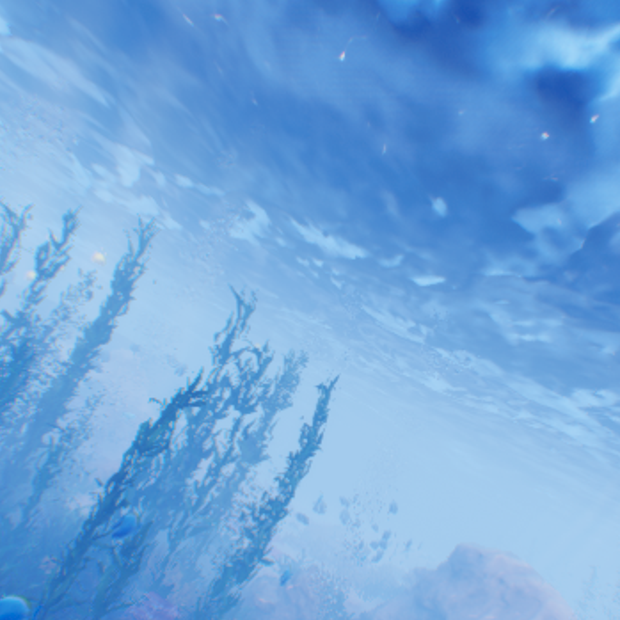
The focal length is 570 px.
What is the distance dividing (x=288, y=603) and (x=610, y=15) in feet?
63.1

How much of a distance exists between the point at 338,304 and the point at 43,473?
58.4ft

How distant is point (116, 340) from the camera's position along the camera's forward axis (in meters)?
45.4

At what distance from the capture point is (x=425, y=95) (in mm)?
11392

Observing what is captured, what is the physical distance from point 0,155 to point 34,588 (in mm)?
32261

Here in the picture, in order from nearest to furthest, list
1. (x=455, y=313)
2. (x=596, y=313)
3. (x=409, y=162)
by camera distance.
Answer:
(x=409, y=162)
(x=596, y=313)
(x=455, y=313)

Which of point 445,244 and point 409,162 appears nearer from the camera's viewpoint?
point 409,162

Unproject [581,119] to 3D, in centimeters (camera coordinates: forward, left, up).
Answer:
(969, -466, 317)

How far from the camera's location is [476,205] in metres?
13.8

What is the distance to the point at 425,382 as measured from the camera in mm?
35462

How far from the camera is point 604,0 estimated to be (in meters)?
7.74

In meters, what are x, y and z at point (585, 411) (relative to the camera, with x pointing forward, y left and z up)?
(23.73, -12.29, -4.52)

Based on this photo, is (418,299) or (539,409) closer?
(418,299)

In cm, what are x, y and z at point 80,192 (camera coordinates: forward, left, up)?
(3599, 1309, 653)

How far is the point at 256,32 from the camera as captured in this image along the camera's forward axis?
12664mm

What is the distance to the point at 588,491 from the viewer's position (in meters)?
41.4

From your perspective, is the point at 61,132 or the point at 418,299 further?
the point at 61,132

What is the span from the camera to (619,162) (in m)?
10.0

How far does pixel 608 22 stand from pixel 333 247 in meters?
14.3

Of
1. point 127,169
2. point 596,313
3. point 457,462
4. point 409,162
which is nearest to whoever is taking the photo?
point 409,162

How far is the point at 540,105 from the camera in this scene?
32.6ft

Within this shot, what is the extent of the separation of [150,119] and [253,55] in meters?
7.65

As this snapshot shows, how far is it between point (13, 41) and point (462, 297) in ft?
54.2
